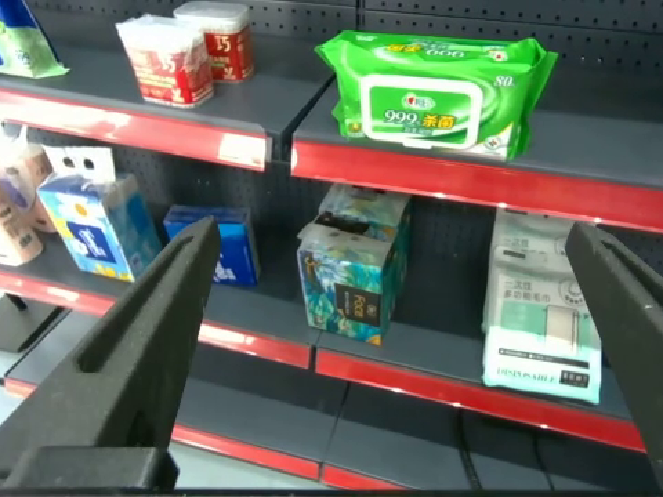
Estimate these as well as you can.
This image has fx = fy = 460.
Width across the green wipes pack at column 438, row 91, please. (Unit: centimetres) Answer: I'd say 10.3 centimetres.
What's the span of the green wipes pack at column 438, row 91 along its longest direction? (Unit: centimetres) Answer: Around 18.6 centimetres, longest side.
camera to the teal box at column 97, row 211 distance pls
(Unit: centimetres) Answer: Roughly 73.4 centimetres.
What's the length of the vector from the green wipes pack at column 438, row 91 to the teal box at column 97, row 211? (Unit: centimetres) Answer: Just about 60.0 centimetres.
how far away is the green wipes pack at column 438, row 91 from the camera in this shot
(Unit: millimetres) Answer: I'd say 416 millimetres.
